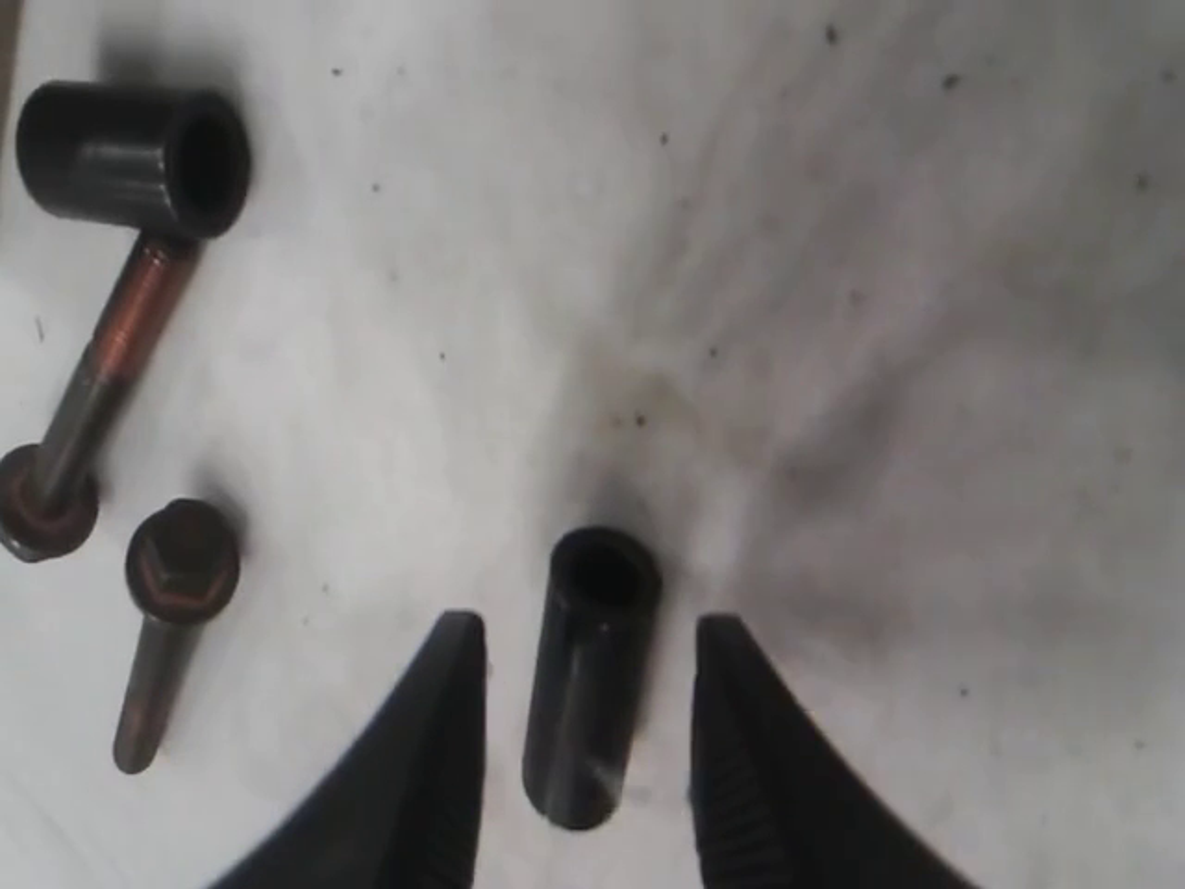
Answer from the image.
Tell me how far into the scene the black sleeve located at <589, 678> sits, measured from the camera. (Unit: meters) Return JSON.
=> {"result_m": 0.134}
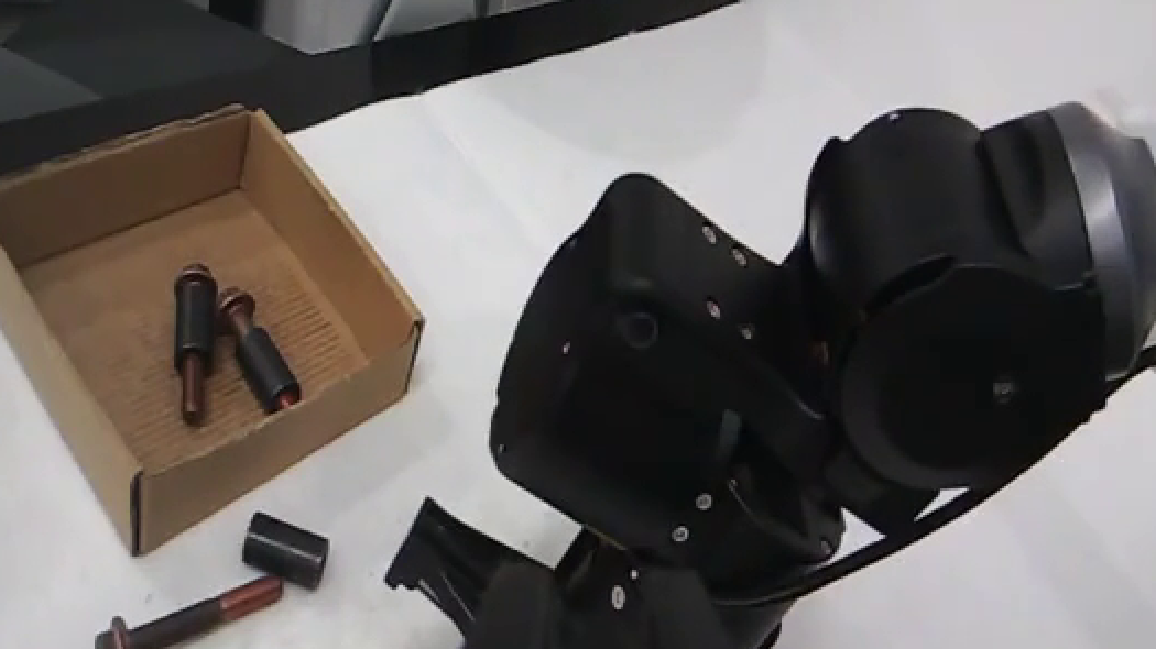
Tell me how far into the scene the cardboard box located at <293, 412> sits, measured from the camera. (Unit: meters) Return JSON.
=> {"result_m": 0.427}
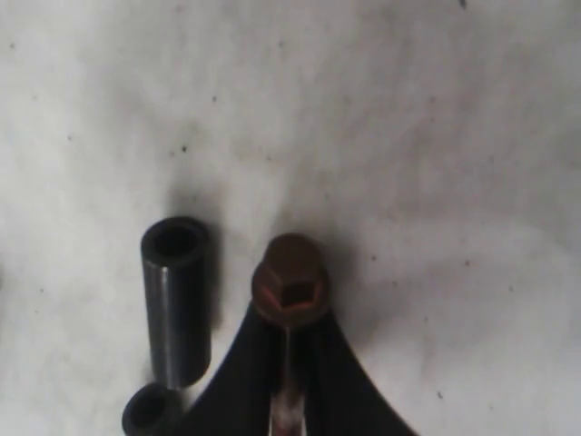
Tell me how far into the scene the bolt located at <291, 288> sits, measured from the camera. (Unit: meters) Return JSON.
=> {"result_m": 0.085}
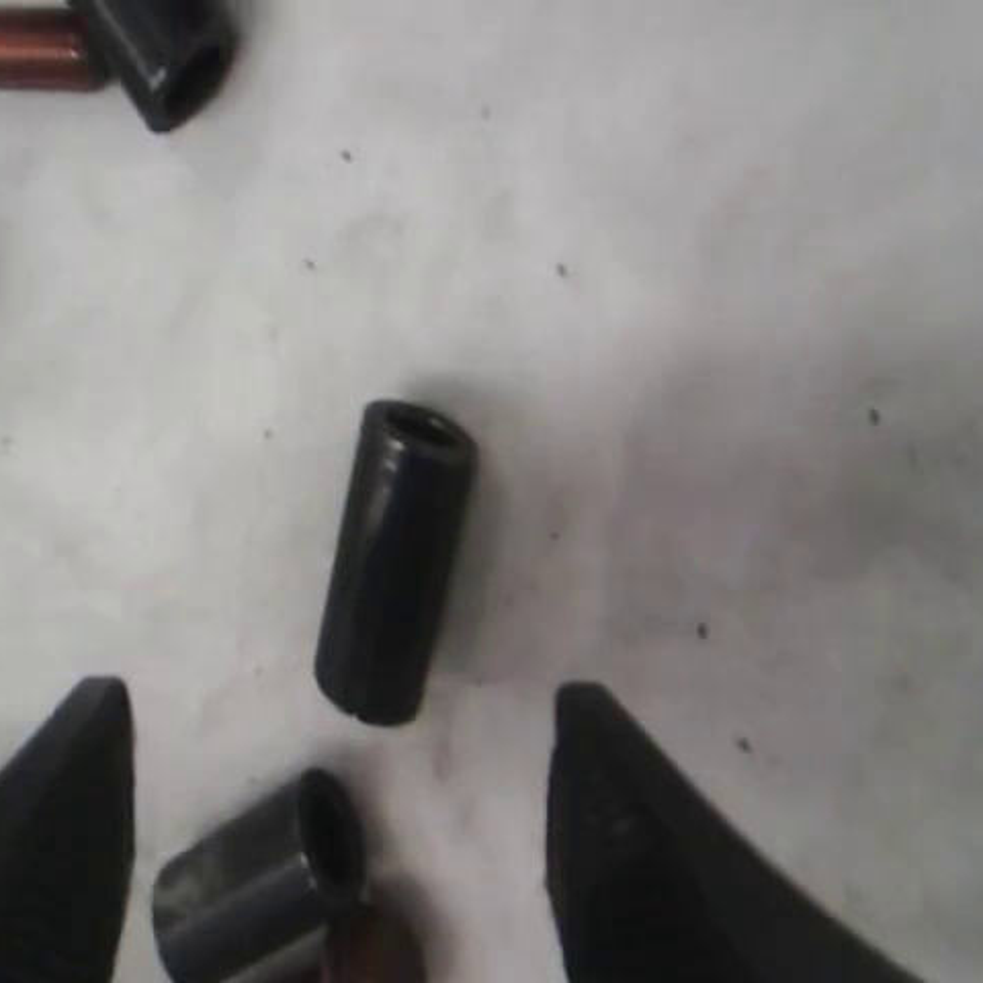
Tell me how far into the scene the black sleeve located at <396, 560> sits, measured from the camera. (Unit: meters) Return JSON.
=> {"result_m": 0.134}
